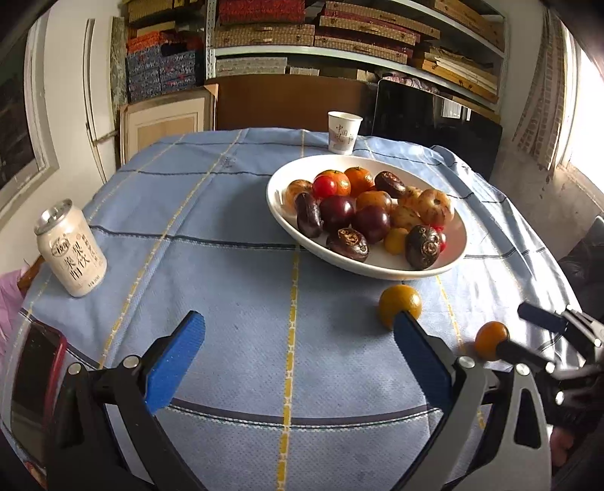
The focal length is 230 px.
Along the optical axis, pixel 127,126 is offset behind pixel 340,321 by 786 millimetres.
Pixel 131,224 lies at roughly 254 millimetres from the camera.
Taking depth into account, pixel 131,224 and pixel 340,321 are 285 millimetres apart.
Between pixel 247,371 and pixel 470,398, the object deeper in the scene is pixel 247,371.
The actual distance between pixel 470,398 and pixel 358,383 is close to 115 millimetres.
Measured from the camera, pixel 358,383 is 146 millimetres away.
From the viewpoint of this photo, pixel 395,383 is 145 millimetres away.
